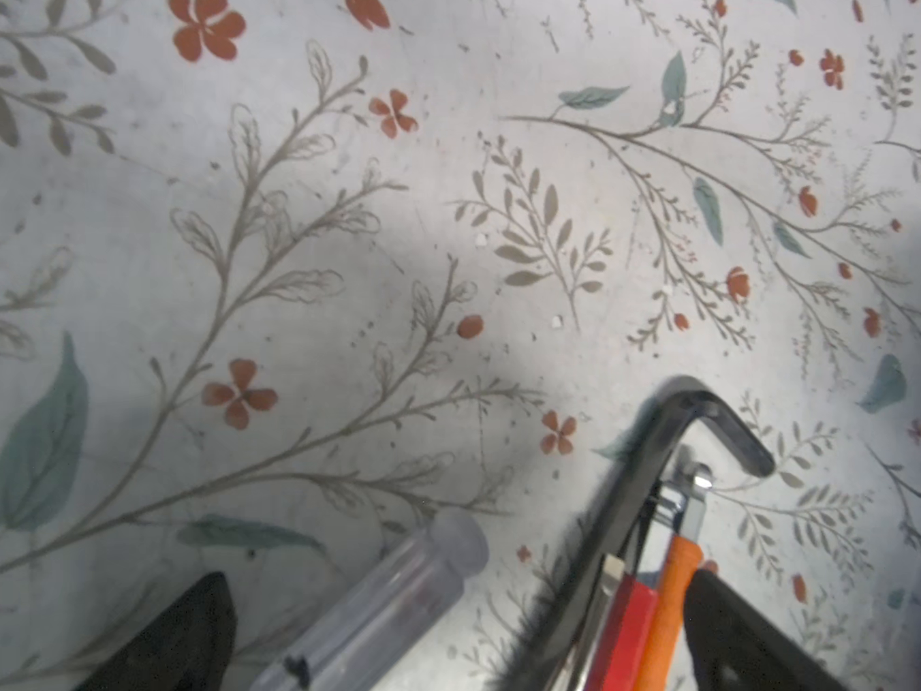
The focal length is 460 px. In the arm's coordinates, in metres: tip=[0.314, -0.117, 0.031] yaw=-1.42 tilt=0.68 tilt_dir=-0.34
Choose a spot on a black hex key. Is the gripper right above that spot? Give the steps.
Black hex key: pixel (685, 416)
Spot straight below the gripper: (425, 570)
Error right in the image ~ 0.081 m
Error up in the image ~ 0.033 m
Image right, in the arm's axes = (cos(yaw), sin(yaw)) = (cos(-1.42), sin(-1.42)) = (0.150, -0.989)
Image up, in the arm's axes = (-sin(yaw), cos(yaw)) = (0.989, 0.150)
Move = error right * image right + error up * image up = 0.081 * (0.150, -0.989) + 0.033 * (0.989, 0.150) = (0.045, -0.075) m
Goal = tip + move = (0.314, -0.117) + (0.045, -0.075) = (0.359, -0.192) m
Length of the move = sqrt(0.045**2 + (-0.075)**2) = 0.087 m
Lined up (within 0.02 m)? 0.087 >= 0.02, so no
